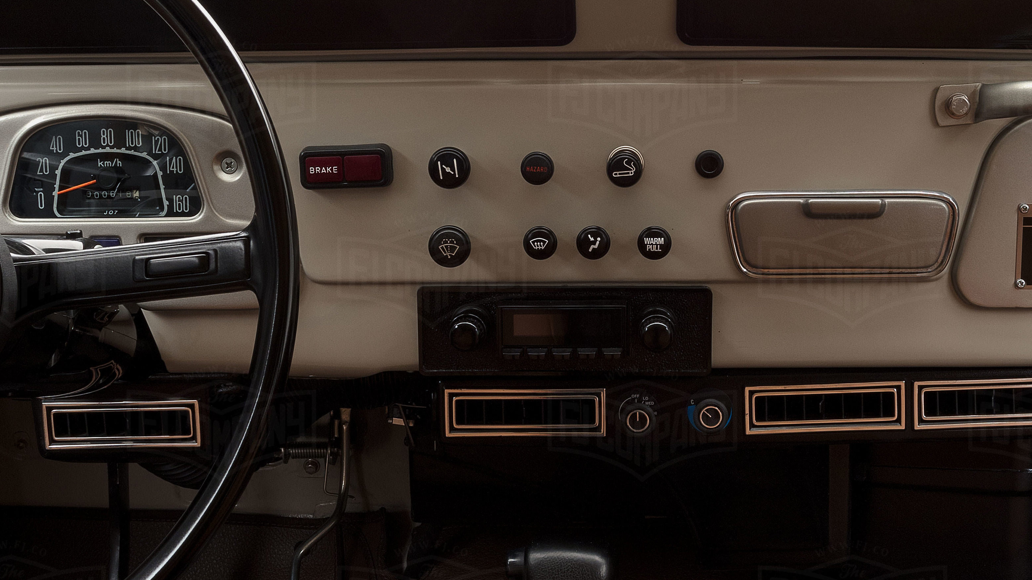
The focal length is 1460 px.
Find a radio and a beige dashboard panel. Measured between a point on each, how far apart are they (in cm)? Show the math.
Radio: at (565, 330), depth ≈ 96.4 cm
Beige dashboard panel: at (766, 141), depth ≈ 92.4 cm
Gap across the image ≈ 17.7 cm
Depth gap = 96.4 − 92.4 = 4.0 cm
Total distance = √(gap across the image² + depth gap²) = √(17.7² + 4.0²) = 18.1 cm
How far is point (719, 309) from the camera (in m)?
0.967
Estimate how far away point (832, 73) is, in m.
0.916
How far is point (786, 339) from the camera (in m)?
0.972
